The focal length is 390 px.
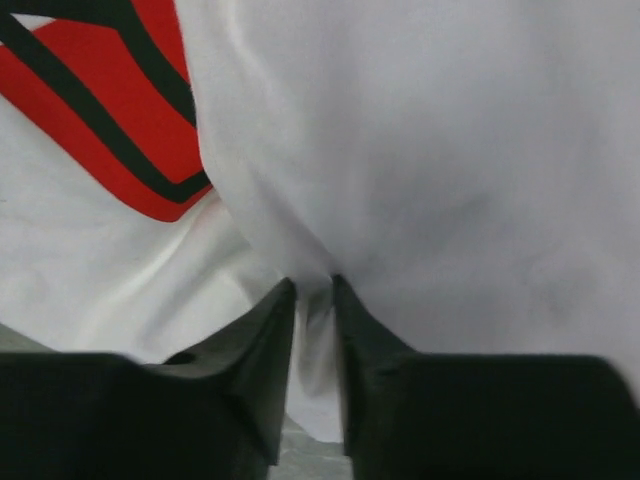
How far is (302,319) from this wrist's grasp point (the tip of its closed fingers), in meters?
0.014

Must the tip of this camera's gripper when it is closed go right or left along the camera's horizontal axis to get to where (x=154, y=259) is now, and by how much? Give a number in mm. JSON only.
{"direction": "left", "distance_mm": 57}

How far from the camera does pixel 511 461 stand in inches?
1.13

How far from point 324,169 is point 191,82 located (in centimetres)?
4.2

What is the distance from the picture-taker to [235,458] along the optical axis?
69 millimetres

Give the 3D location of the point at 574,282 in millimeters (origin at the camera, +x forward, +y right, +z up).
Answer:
(145, 92, -17)

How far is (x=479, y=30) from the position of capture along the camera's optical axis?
96mm

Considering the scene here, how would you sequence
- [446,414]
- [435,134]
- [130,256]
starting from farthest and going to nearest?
1. [130,256]
2. [435,134]
3. [446,414]

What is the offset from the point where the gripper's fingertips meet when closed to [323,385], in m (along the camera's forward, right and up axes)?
(0.016, 0.003, -0.044)

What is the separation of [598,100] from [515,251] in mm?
53

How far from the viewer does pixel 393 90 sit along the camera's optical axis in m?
0.104

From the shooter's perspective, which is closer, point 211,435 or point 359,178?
point 211,435

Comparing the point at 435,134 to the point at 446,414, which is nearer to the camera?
the point at 446,414

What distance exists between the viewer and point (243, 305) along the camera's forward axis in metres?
0.148

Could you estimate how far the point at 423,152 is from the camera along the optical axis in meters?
0.115

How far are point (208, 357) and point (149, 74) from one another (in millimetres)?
70

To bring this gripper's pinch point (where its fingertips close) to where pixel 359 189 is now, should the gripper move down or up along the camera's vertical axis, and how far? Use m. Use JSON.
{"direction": "up", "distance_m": 0.033}

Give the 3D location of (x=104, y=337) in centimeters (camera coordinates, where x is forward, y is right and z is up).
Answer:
(16.2, -9.3, -4.1)

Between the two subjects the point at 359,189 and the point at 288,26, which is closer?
the point at 288,26

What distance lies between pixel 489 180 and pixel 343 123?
0.161ft

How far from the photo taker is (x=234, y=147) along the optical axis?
107mm

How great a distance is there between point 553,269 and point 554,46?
0.078m

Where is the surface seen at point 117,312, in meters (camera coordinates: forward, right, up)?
(0.155, -0.084, -0.030)

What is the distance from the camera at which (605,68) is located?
0.101 metres

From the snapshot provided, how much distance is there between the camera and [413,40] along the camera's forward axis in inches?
3.81

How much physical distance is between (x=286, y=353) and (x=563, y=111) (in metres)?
0.109

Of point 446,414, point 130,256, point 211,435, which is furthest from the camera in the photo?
point 130,256
